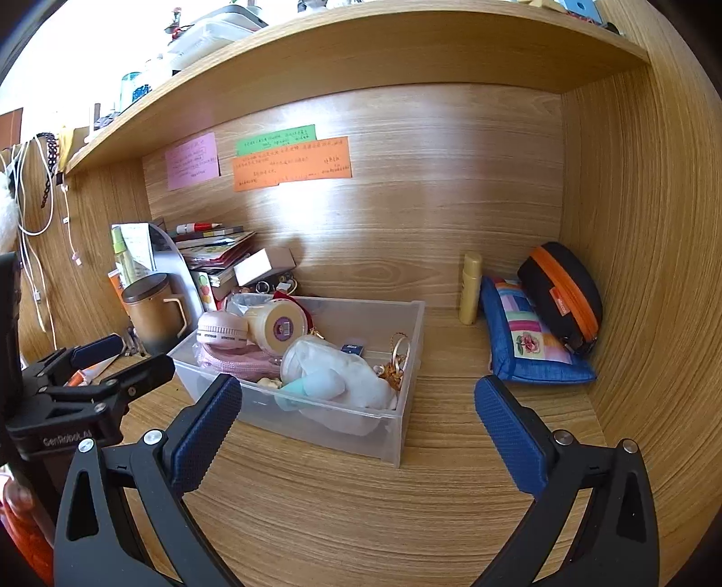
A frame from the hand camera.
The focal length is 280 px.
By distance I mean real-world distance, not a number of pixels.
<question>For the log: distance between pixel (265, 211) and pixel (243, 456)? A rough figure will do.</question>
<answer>Close to 37 centimetres.</answer>
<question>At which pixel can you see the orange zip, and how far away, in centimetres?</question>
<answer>(562, 296), 23 centimetres</answer>
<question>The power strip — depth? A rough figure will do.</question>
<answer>No power strip in view, so I can't say.</answer>
